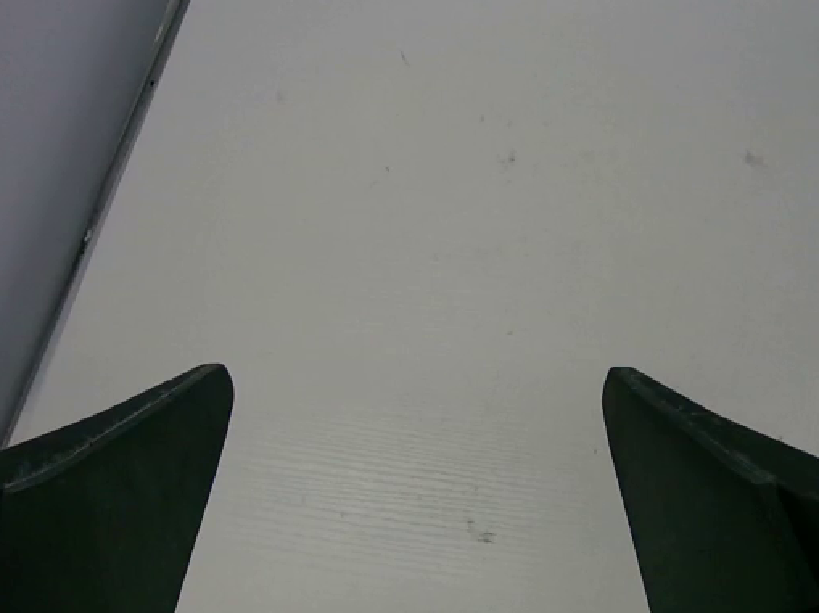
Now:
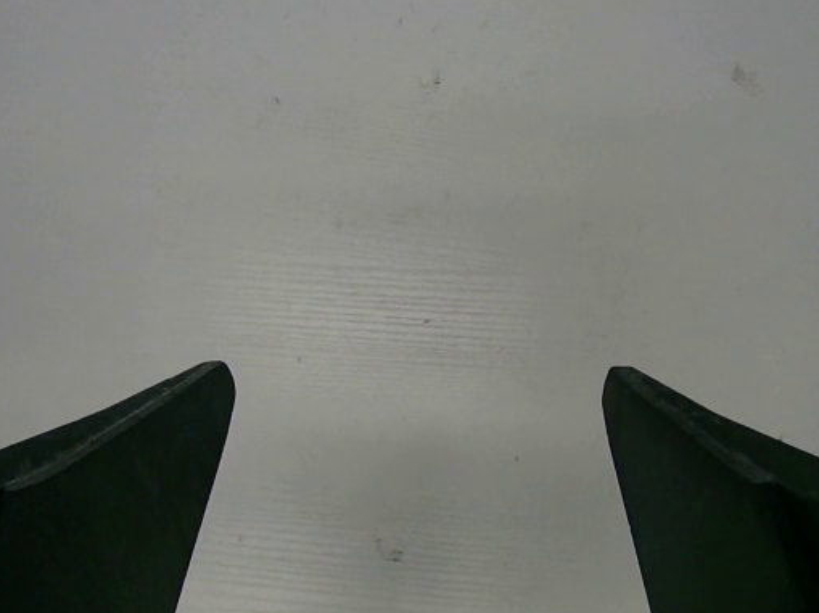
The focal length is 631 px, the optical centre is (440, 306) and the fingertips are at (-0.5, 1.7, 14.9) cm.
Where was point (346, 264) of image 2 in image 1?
[442, 288]
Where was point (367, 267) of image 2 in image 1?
[459, 291]
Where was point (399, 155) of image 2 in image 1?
[484, 209]
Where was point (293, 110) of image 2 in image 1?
[400, 176]
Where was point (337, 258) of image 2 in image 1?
[434, 283]
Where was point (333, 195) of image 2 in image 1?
[431, 237]
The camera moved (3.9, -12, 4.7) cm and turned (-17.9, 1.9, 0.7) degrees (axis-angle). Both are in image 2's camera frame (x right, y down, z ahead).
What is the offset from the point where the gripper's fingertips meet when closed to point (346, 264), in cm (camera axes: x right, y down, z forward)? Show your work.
Same point in image 1: (442, 288)
Lens distortion: small
Without the rotation = (442, 288) rotated by (17.9, -1.9, -0.7) degrees = (419, 82)
Disparity in y = 82 − 264 = -182 px
Pixels from centre = 82 − 306 = -224 px
Depth = (focal length × move down − pixels from centre × move ahead) ÷ disparity = (631 × (-12) − (-224) × 4.7) ÷ (-182) = (-7572 − (-1052.8)) ÷ (-182) = -6519.2 ÷ (-182) = 35.8 cm
Right of the camera = (x − centre x) × depth ÷ focal length = (346 − 440) × 35.8 ÷ 631 = -5.3 cm
Down from the camera = (y − centre y) × depth ÷ focal length = (264 − 306) × 35.8 ÷ 631 = -2.4 cm
Offset = (right, down, depth) − fingertips = (-5.3, -2.4, 35.8) − (-0.5, 1.7, 14.9) = (-4.8, -4.1, 20.9) cm
Is that point where the fingertips would close? no
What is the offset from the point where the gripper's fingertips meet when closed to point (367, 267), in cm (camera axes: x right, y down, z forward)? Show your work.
Same point in image 1: (459, 291)
Lens distortion: small
Without the rotation = (459, 291) rotated by (17.9, -1.9, -0.7) degrees = (437, 85)
Disparity in y = 85 − 267 = -182 px
Pixels from centre = 85 − 306 = -221 px
Depth = (focal length × move down − pixels from centre × move ahead) ÷ disparity = (631 × (-12) − (-221) × 4.7) ÷ (-182) = (-7572 − (-1038.7)) ÷ (-182) = -6533.3 ÷ (-182) = 35.9 cm
Right of the camera = (x − centre x) × depth ÷ focal length = (367 − 440) × 35.9 ÷ 631 = -4.2 cm
Down from the camera = (y − centre y) × depth ÷ focal length = (267 − 306) × 35.9 ÷ 631 = -2.2 cm
Offset = (right, down, depth) − fingertips = (-4.2, -2.2, 35.9) − (-0.5, 1.7, 14.9) = (-3.7, -3.9, 21.0) cm
Is that point where the fingertips would close? no
